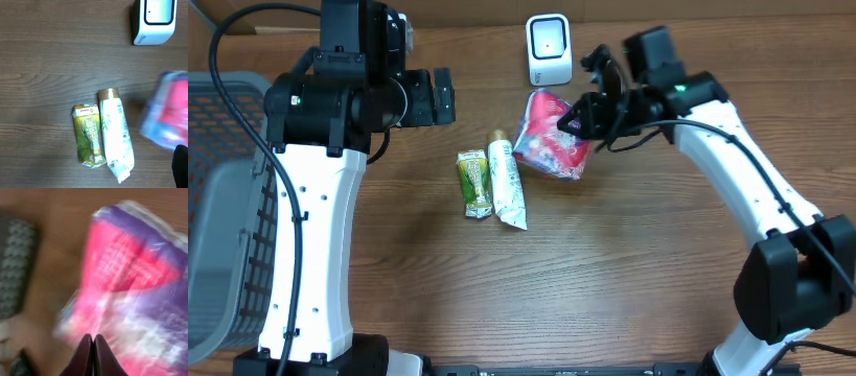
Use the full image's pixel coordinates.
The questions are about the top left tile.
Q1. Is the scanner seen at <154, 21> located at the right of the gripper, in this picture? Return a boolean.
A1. True

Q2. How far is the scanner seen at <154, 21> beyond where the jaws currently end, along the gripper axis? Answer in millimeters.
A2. Approximately 361 mm.

